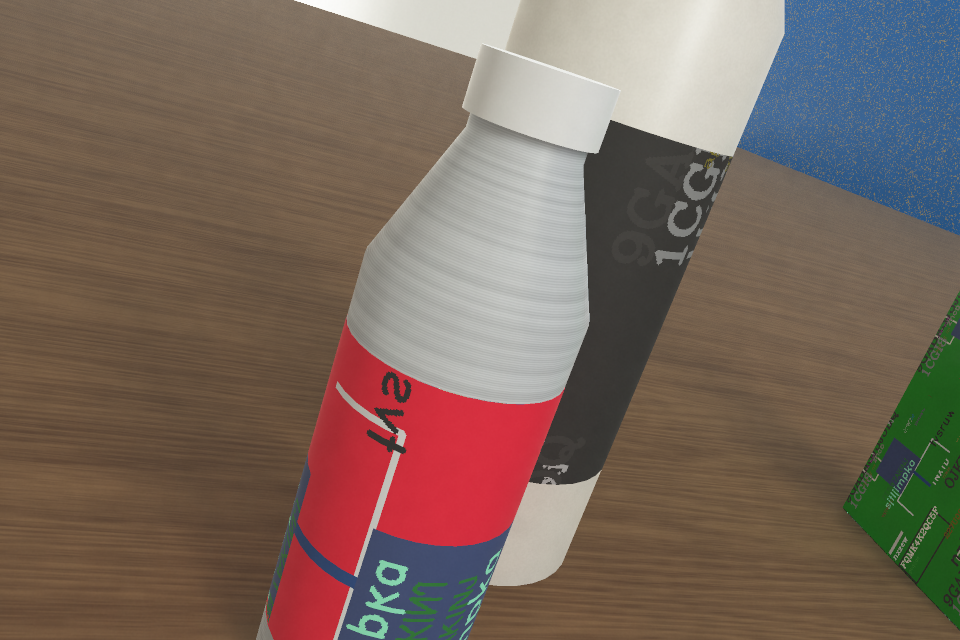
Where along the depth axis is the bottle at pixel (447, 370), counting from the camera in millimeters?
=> approximately 162 mm
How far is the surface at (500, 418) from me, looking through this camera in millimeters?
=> approximately 168 mm
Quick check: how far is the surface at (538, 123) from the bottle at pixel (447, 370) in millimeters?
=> approximately 51 mm
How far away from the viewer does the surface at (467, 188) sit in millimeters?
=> approximately 161 mm
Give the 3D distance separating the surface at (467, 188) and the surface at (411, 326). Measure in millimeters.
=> approximately 29 mm
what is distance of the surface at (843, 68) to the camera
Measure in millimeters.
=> approximately 4009 mm
